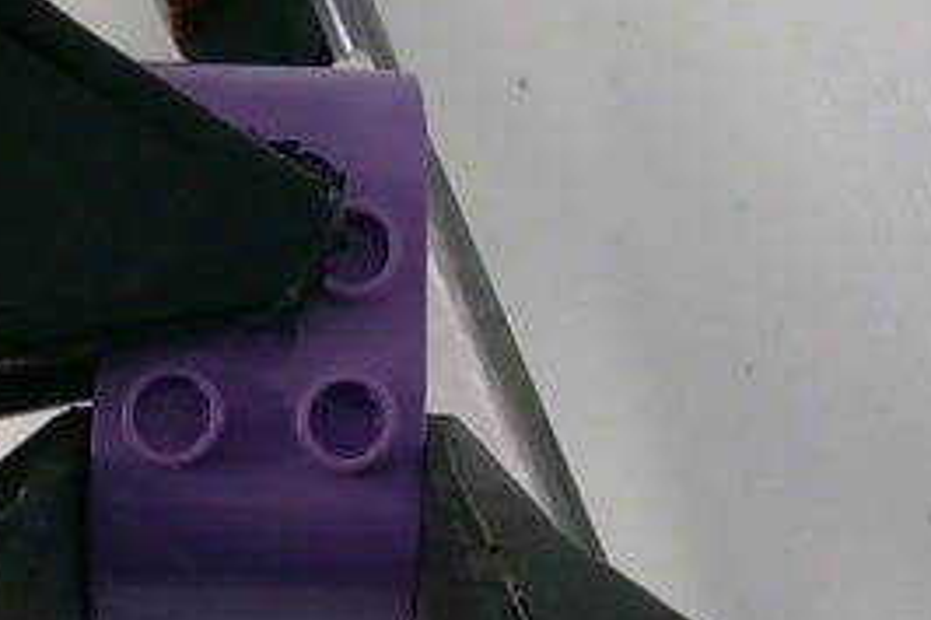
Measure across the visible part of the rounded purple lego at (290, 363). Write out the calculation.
Physical size ≈ 3.0 cm
Edges: (109, 358), (424, 367)
Size in the image = √((424 − 109)² + (367 − 358)²) = 315 px
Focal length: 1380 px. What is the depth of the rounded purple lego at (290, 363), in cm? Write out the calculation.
Depth = focal length × physical size / size in the image = 1380 × 3.0 / 315 = 13.1 cm
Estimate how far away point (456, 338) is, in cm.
42.6
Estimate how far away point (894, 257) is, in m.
0.301
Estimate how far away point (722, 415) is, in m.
0.348
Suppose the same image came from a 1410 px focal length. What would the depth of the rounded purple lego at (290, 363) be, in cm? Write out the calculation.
Depth = focal length × physical size / size in the image = 1410 × 3.0 / 315 = 13.4 cm
